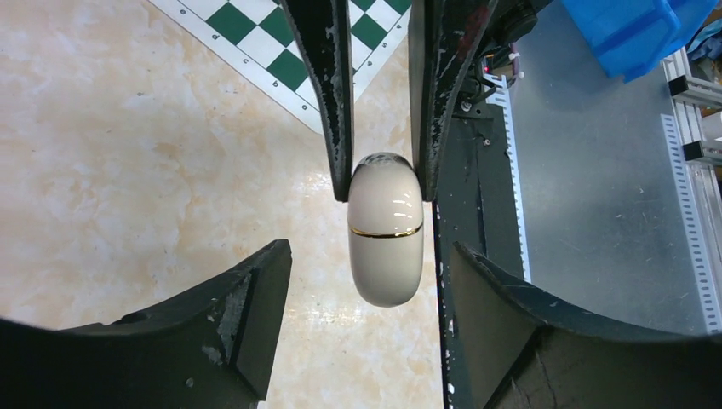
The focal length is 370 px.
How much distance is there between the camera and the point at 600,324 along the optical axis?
0.07 m

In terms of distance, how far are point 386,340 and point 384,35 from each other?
35.5cm

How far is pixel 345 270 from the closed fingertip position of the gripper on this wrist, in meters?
0.23

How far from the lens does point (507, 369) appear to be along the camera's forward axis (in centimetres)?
8.5

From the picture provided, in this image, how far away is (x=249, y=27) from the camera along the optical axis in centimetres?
38.7

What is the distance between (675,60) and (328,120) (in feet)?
2.83

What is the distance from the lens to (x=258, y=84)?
0.38 meters

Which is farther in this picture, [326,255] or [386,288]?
[326,255]

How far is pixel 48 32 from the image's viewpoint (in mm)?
317

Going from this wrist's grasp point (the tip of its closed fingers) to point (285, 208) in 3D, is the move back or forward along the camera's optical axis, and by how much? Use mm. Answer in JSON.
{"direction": "forward", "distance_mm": 214}

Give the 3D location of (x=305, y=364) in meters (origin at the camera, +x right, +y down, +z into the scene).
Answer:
(-0.057, 0.148, 0.339)

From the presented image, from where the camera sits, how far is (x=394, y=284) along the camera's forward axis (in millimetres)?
104

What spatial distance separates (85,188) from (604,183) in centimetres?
63.6

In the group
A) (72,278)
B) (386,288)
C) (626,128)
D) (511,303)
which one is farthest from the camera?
(626,128)

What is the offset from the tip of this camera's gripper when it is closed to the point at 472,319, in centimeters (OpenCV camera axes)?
(3.3, 1.7, -3.4)

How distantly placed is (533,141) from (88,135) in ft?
1.67

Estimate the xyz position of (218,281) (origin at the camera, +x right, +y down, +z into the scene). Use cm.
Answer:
(-4.1, 2.1, 10.0)

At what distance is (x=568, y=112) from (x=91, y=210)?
1.972 ft

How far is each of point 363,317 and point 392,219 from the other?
0.950 ft

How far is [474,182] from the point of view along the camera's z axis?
454mm

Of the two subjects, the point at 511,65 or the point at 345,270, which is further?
the point at 511,65

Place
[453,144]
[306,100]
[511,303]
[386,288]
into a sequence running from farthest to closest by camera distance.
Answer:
[453,144] → [306,100] → [386,288] → [511,303]

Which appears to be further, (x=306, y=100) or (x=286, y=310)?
(x=306, y=100)

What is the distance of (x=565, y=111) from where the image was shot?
1.788 feet

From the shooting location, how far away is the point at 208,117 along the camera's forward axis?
13.91 inches

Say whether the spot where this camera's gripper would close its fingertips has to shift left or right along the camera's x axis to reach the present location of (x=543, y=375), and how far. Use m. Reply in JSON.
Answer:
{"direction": "right", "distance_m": 0.033}

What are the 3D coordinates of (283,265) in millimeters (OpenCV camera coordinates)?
(-31, 23, 140)
